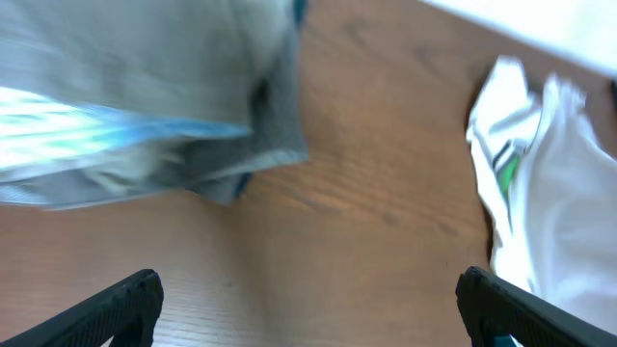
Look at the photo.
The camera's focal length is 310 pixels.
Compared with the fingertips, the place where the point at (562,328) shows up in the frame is lower.
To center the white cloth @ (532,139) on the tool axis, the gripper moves 29 cm to the right and 7 cm down.
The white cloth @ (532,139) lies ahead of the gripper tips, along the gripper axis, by 31 cm.
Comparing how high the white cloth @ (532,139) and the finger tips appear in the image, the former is higher.
